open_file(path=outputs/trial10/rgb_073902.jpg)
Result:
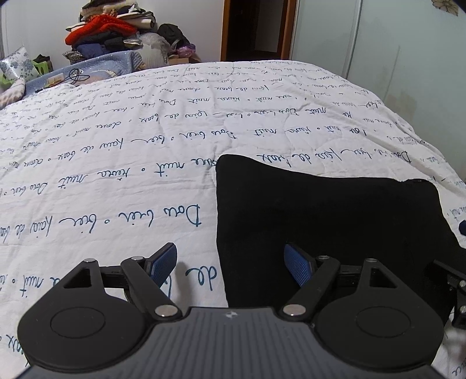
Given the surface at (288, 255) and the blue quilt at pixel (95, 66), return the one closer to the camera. surface at (288, 255)
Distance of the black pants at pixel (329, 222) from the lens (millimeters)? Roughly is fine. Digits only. 171
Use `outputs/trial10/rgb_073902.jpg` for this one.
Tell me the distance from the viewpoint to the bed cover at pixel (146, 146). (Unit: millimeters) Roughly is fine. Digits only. 273
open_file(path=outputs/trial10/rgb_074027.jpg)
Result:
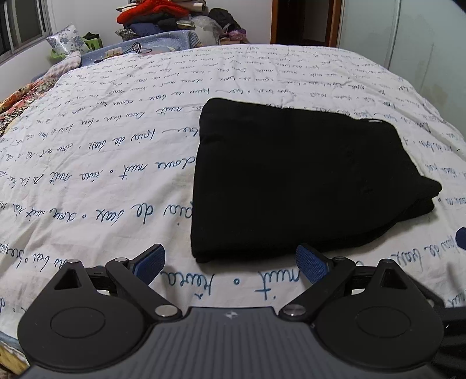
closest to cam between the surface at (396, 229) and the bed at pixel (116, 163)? surface at (396, 229)
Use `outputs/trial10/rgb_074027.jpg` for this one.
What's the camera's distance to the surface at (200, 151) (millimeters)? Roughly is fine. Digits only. 215
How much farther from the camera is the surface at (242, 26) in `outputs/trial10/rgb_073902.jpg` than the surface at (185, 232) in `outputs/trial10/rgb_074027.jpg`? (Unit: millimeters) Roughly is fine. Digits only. 2839
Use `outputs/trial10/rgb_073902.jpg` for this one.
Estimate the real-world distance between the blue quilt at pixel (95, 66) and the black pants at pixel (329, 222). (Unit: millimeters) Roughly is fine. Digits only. 1296
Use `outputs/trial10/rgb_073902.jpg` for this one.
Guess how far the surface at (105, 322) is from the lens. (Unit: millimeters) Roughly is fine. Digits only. 49
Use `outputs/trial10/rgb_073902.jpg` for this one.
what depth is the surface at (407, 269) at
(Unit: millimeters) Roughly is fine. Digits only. 143
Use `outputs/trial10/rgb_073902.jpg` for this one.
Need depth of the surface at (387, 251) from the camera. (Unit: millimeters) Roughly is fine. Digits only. 153
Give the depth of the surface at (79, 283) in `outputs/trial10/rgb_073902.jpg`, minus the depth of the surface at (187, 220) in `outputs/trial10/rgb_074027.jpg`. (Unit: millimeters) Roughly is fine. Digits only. -116
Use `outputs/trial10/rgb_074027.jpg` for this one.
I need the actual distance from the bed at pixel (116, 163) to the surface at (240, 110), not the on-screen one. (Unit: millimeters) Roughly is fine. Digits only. 172
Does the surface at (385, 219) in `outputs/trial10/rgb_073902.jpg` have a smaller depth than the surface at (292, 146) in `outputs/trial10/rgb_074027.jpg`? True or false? True
